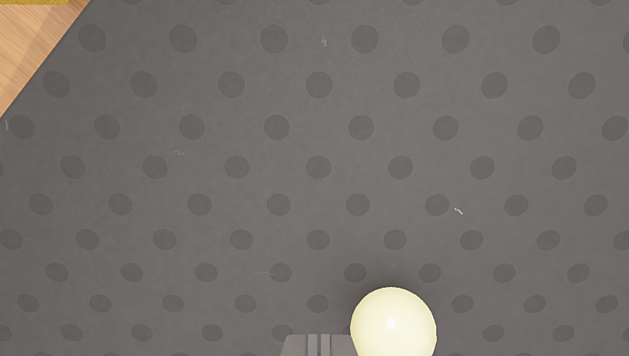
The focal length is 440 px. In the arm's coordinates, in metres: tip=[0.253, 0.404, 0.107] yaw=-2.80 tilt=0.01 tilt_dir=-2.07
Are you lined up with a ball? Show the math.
Ball: pixel (393, 325)
Where the gripper would land: (316, 173)
Error right in the image ≈ 0.035 m
Error up in the image ≈ -0.061 m
Image right, in the arm's axes = (cos(yaw), sin(yaw)) = (cos(-2.80), sin(-2.80)) = (-0.942, -0.335)
Image up, in the arm's axes = (-sin(yaw), cos(yaw)) = (0.335, -0.942)
Move = error right · image right + error up · image up = 0.035 · (-0.942, -0.335) + (-0.061) · (0.335, -0.942) = (-0.053, 0.046) m
Target = tip + move = (0.253, 0.404) + (-0.053, 0.046) = (0.200, 0.450) m
Distance to move = √((-0.053)² + 0.046²) = 0.070 m
Lined up (within 0.02 m)? 0.070 ≥ 0.02, so no
